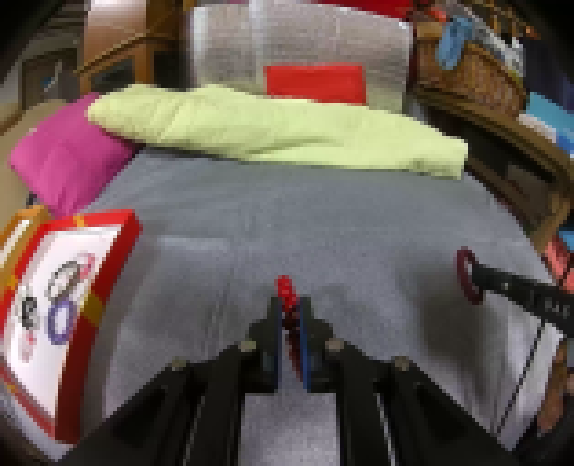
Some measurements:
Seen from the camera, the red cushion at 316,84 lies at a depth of 67.6 centimeters.
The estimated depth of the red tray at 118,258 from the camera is 18.0 centimeters.
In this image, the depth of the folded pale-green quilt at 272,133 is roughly 34.6 centimeters.
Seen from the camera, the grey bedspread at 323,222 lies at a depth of 25.0 centimeters.
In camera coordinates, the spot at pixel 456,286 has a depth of 18.2 centimeters.
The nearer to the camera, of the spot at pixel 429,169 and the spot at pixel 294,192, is the spot at pixel 294,192.
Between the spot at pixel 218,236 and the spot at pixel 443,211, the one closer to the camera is the spot at pixel 218,236.
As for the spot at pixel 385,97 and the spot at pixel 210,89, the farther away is the spot at pixel 385,97.
